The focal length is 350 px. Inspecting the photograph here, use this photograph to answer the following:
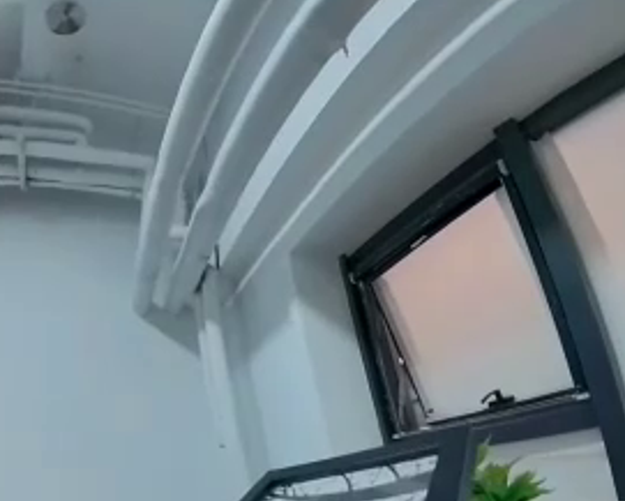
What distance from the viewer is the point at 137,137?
2.537 m

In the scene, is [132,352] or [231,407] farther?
[132,352]

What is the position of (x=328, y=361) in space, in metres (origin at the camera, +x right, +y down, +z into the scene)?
(0.051, 0.435, 1.362)

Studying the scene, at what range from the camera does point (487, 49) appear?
803 millimetres

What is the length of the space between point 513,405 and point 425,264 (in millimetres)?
655

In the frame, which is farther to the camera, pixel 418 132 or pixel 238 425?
pixel 238 425

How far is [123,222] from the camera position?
243.9 cm

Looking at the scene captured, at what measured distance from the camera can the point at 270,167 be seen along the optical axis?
1.467m

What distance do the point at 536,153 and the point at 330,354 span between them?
3.452 feet

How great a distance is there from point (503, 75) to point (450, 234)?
59.8 centimetres

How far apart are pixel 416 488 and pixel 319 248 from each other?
1448mm

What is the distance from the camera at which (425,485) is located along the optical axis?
0.373 feet

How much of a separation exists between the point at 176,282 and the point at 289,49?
1.387 meters

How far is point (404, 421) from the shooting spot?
1279 mm

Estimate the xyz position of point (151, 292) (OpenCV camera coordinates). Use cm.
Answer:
(-90.1, 19.4, 199.8)

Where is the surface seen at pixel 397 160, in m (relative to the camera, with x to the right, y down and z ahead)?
(0.258, -0.294, 1.124)

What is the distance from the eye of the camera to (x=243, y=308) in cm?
205.3

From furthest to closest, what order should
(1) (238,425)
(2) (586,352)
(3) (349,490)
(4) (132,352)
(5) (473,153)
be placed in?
(4) (132,352) > (1) (238,425) > (5) (473,153) > (2) (586,352) > (3) (349,490)

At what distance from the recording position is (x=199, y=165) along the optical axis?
97.29 inches

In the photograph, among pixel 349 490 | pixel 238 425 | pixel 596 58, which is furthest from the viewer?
pixel 238 425

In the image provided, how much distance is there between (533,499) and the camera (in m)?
0.349

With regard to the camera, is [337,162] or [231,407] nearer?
[337,162]

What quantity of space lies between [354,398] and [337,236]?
0.670 metres
